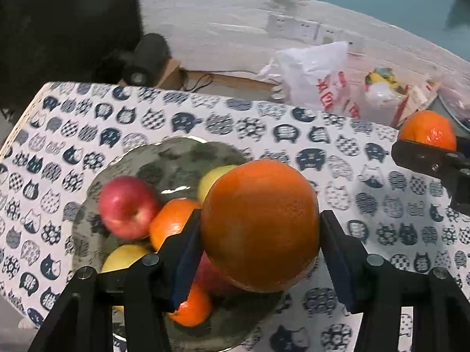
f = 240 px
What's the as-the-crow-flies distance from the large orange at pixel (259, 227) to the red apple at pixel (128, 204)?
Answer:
7 inches
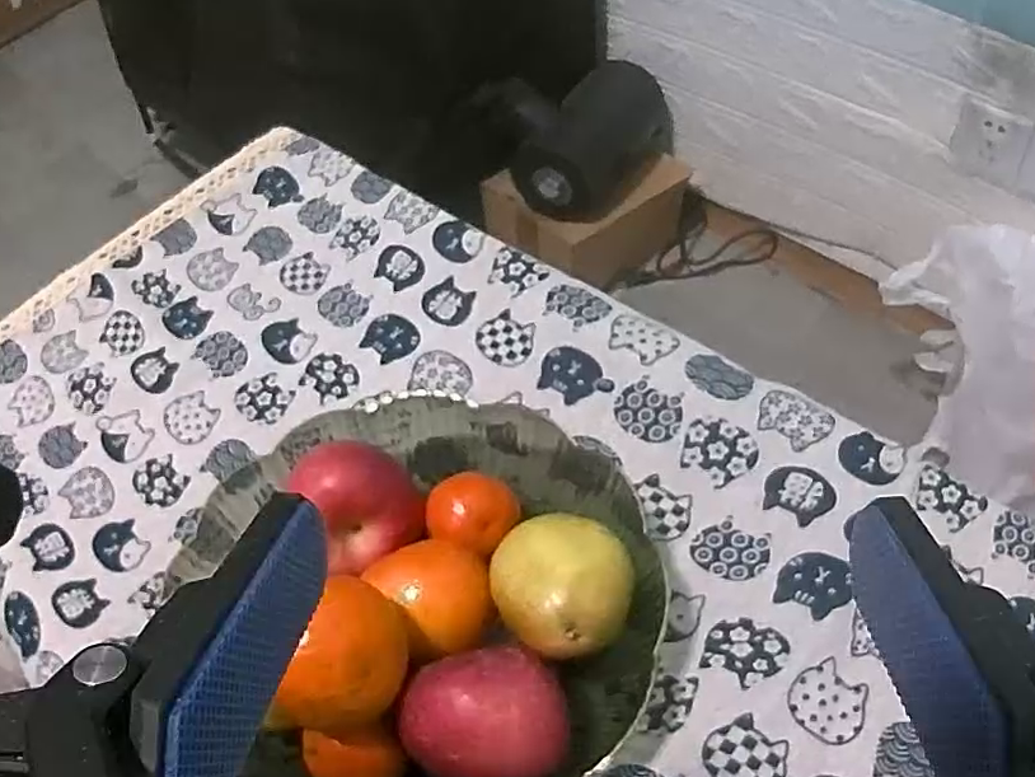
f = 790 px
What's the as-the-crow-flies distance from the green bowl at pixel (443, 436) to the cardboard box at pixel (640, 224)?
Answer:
25 inches
